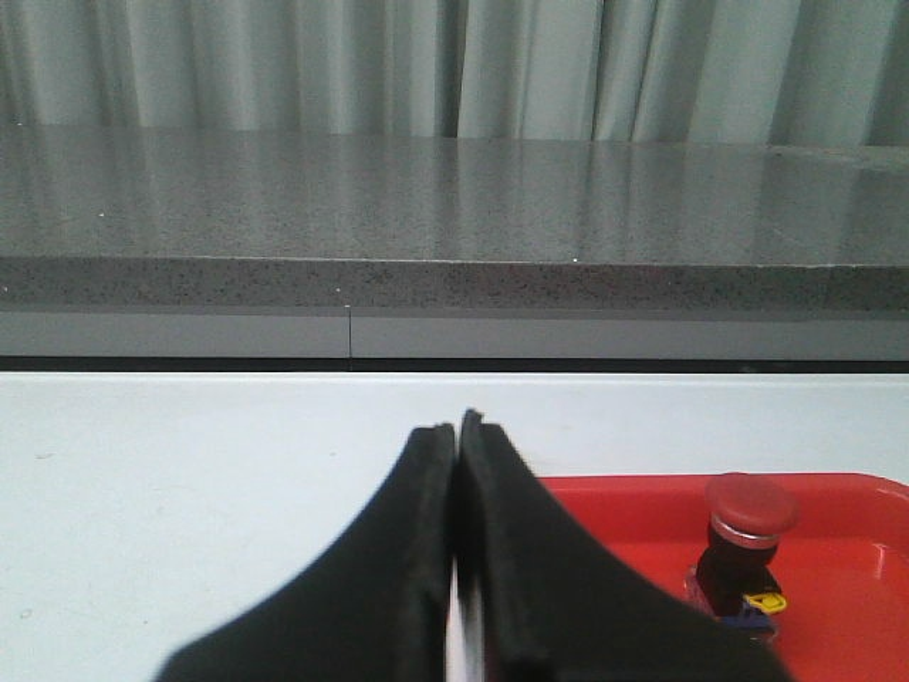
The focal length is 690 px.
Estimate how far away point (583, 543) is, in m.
0.08
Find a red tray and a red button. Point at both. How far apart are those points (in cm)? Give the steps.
Red tray: pixel (841, 567), depth ≈ 38.2 cm
Red button: pixel (749, 503), depth ≈ 30.1 cm
Offset in the image plane ≈ 10.1 cm
Depth offset = 38.2 - 30.1 = 8.1 cm
Distance = √(offset in the image plane² + depth offset²) = √(10.1² + 8.1²) = 12.9 cm
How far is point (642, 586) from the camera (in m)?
0.07
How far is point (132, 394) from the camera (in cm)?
53.0
